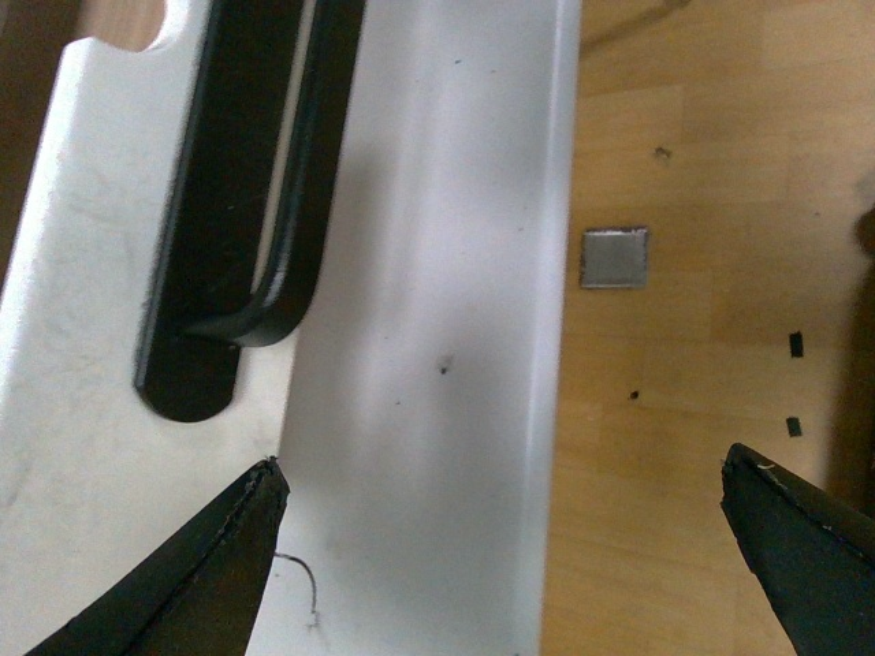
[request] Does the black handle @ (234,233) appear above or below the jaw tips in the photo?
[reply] above
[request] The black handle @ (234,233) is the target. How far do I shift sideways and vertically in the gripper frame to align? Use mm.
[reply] 63 left, then 20 up
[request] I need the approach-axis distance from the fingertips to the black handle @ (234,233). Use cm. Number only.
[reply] 6.3
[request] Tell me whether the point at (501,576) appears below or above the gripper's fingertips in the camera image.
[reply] below
